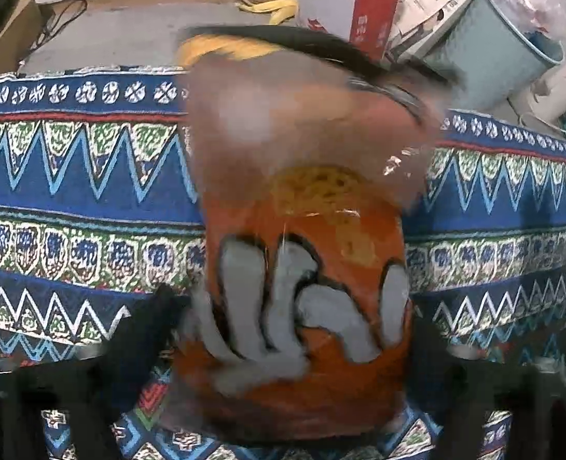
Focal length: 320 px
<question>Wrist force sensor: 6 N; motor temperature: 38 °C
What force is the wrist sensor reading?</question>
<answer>The wrist force sensor reads 6 N.</answer>
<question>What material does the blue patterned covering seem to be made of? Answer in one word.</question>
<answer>Fabric</answer>
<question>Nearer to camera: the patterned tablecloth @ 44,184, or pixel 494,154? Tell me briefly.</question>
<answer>Closer: the patterned tablecloth @ 44,184</answer>
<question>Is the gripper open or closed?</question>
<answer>It looks open</answer>
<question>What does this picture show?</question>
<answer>A blurry orange-brown package with large grey lettering is seen over a blue patterned cloth, with dark gripper fingers at the lower edges and some clutter behind.</answer>
